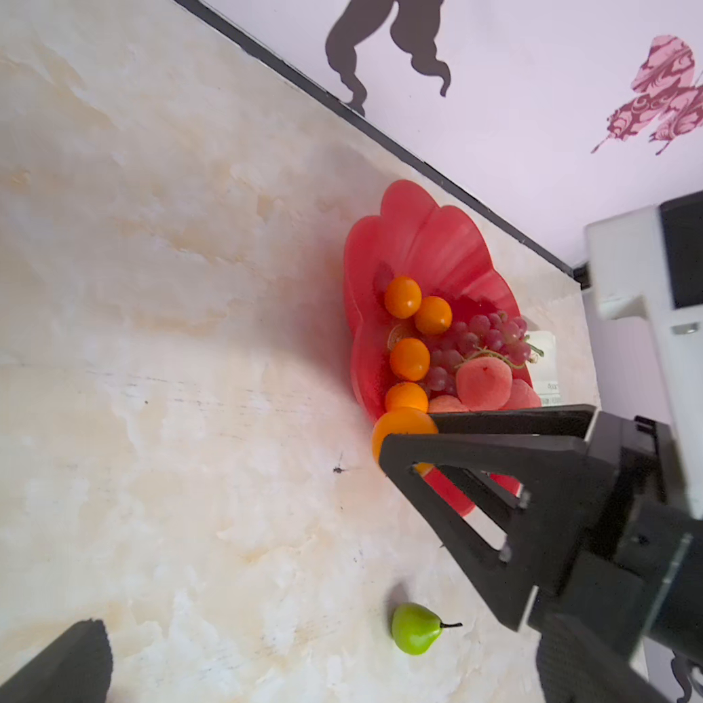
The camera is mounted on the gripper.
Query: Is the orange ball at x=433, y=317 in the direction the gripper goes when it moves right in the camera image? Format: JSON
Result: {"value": "yes"}
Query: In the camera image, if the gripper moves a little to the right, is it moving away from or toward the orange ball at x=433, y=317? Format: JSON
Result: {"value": "toward"}
